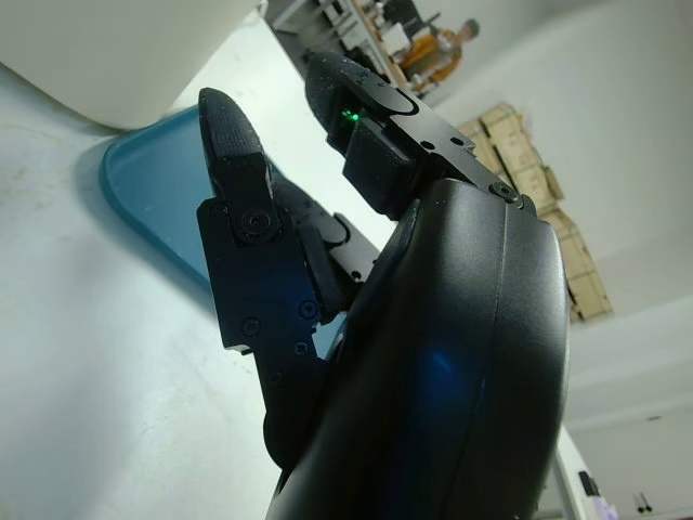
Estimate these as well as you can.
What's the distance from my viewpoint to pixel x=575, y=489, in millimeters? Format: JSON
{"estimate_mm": 1111}
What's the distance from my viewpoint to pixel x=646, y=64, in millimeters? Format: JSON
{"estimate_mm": 2982}
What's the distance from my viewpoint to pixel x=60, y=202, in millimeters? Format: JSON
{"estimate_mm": 163}
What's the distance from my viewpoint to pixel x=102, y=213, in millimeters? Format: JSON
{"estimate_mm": 178}
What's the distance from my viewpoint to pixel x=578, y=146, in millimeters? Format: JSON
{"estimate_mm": 3355}
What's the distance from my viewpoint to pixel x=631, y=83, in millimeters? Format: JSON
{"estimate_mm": 3079}
